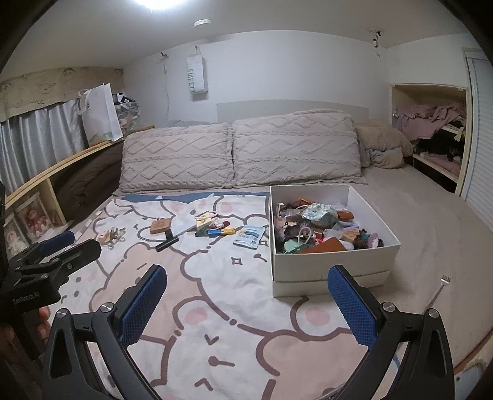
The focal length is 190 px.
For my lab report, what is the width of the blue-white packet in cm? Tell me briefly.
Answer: Something like 7.0 cm.
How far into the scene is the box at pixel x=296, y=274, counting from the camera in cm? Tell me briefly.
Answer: Roughly 32.4 cm from the viewpoint.
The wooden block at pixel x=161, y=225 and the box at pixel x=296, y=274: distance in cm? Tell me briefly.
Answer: Straight line: 48.6 cm.
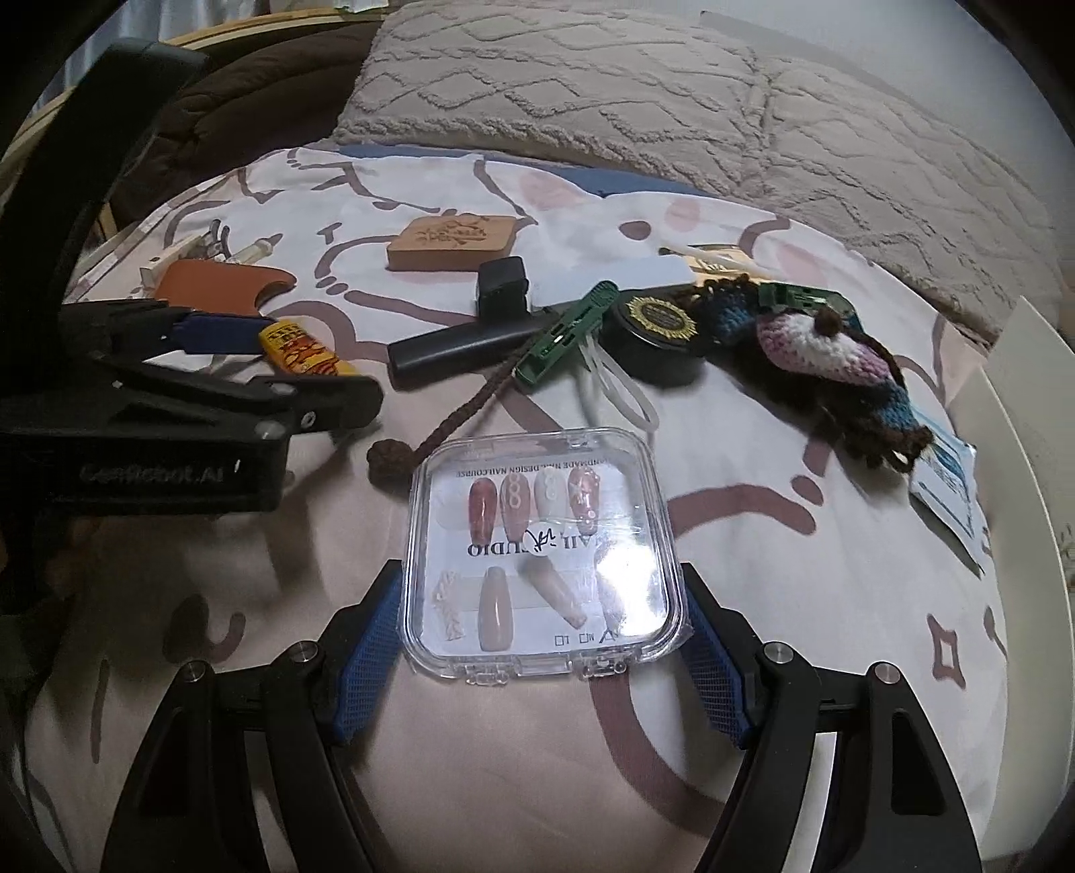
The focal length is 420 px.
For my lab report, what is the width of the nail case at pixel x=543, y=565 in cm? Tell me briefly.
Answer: Something like 7.4 cm.
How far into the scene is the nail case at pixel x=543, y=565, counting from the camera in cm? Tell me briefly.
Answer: Roughly 10.6 cm from the viewpoint.
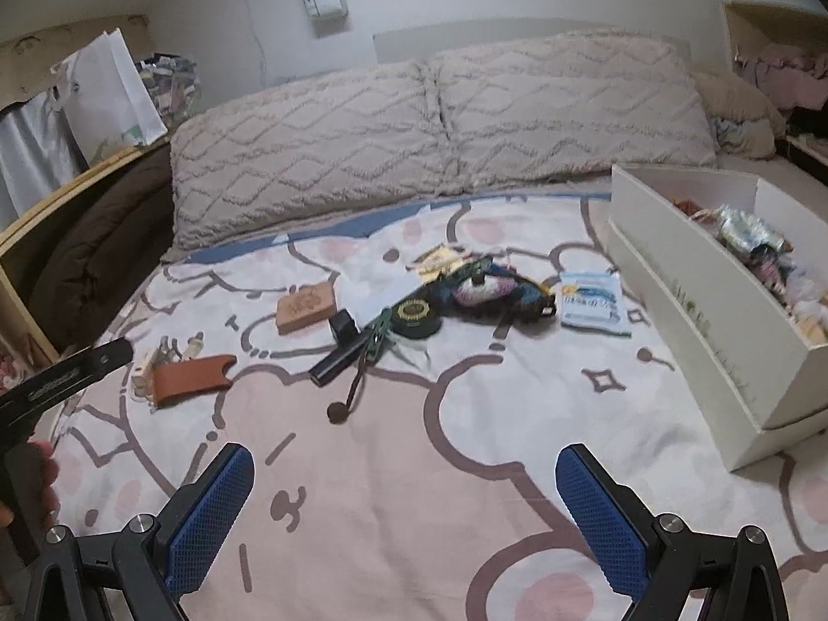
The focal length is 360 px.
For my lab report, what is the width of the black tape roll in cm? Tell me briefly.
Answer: Something like 4.7 cm.
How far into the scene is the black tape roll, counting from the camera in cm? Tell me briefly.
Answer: Roughly 33.0 cm from the viewpoint.
